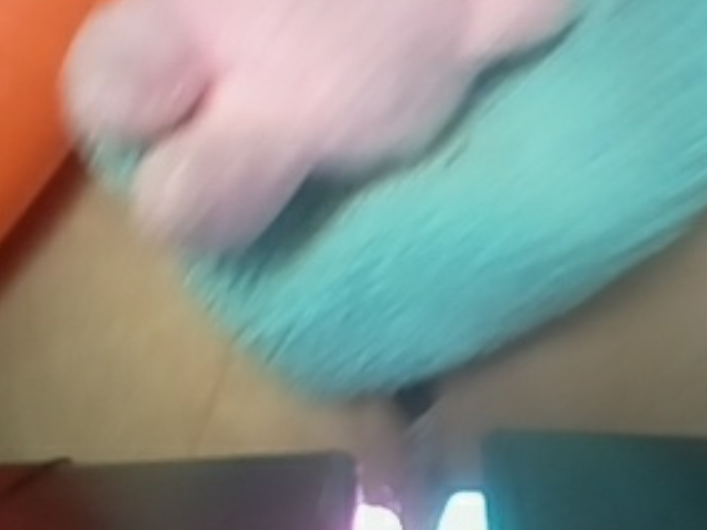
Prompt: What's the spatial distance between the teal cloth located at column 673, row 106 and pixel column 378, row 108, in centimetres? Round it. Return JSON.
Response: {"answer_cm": 3}

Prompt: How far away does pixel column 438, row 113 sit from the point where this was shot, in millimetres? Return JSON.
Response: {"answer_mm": 98}

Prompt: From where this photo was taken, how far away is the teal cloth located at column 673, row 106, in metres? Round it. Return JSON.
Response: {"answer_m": 0.09}

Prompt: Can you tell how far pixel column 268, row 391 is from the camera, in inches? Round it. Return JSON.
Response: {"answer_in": 5}

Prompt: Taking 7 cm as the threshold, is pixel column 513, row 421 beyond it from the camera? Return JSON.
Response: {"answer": true}

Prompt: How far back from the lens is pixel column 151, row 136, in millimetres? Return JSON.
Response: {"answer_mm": 89}

